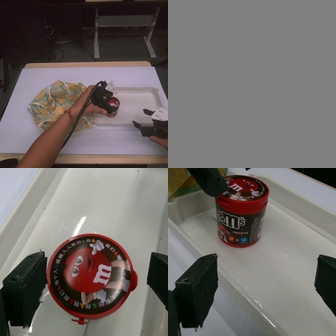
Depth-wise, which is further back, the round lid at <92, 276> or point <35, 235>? point <35, 235>
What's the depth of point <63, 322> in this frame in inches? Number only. 6.7
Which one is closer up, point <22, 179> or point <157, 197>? point <157, 197>
